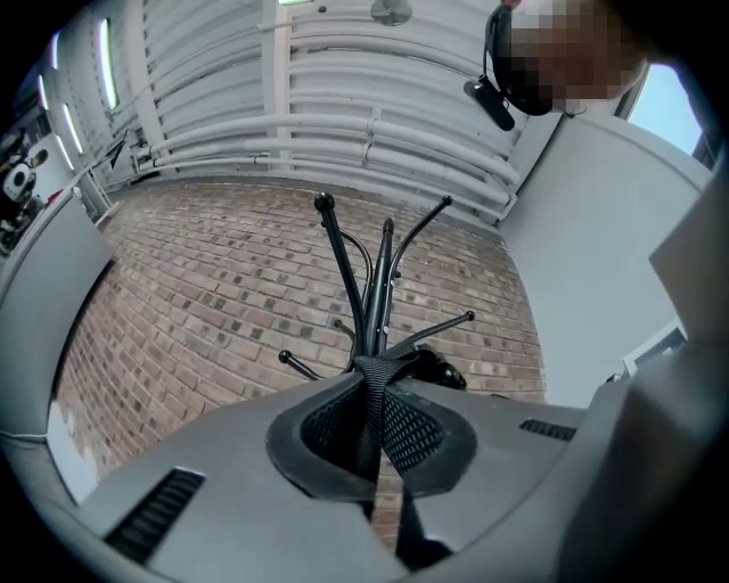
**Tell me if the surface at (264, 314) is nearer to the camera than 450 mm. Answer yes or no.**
No.

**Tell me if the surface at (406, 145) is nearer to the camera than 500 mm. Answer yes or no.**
No.

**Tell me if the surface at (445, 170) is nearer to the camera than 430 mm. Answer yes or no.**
No.

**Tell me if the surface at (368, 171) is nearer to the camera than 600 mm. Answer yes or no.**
No.

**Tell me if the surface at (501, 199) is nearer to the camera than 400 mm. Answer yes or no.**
No.

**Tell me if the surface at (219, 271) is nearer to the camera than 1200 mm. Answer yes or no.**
Yes.

